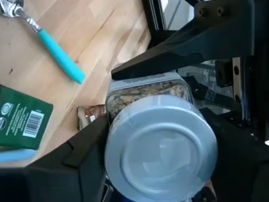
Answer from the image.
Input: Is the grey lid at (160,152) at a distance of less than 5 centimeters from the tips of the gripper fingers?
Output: yes
